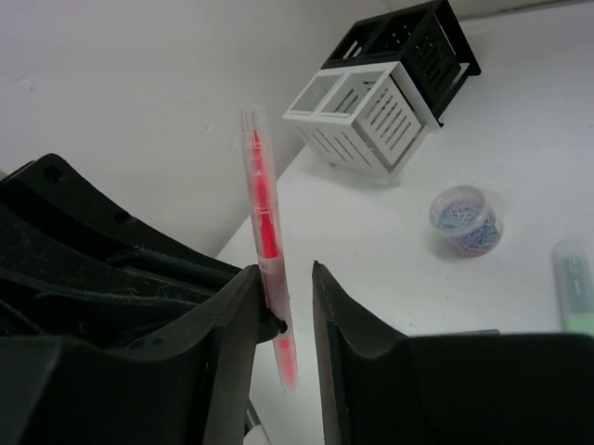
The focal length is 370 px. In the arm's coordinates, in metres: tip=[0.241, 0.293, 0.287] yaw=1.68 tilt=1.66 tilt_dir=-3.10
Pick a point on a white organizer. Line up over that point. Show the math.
White organizer: at (364, 116)
Going straight down, the gripper lands at: (503, 434)
Offset right in the image: about 0.004 m
Offset up in the image: about 0.337 m
Image right, in the arm's axes = (cos(yaw), sin(yaw)) = (cos(1.68), sin(1.68)) = (-0.109, 0.994)
Image up, in the arm's axes = (-sin(yaw), cos(yaw)) = (-0.994, -0.109)
Move = offset right * image right + offset up * image up = 0.004 * (-0.109, 0.994) + 0.337 * (-0.994, -0.109) = (-0.335, -0.033) m
New position = tip + move = (0.241, 0.293) + (-0.335, -0.033) = (-0.094, 0.260) m
Distance to move = sqrt((-0.335)^2 + (-0.033)^2) = 0.337 m
Lined up to begin with (within 0.02 m)? 0.337 >= 0.02, so no
